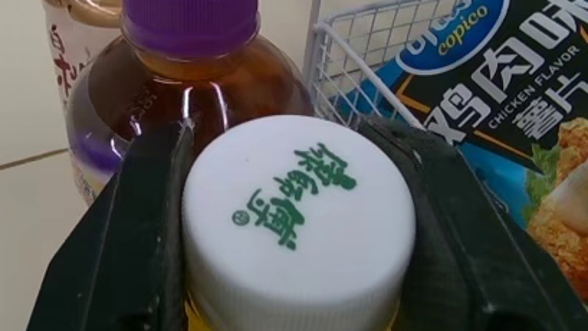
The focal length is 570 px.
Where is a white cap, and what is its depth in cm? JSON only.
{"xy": [301, 210], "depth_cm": 7.2}
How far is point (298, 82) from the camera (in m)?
0.14
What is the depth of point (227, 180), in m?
0.08
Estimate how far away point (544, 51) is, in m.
0.20
